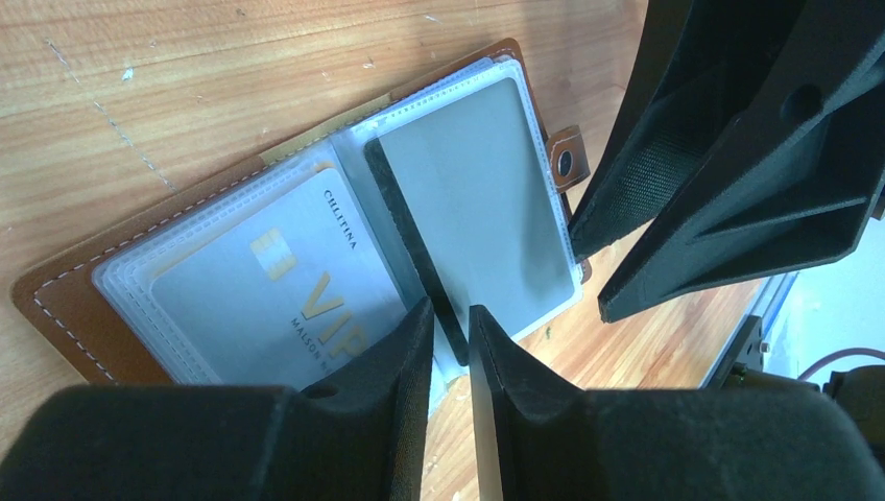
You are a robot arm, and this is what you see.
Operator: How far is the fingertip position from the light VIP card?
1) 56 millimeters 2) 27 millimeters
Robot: 1)
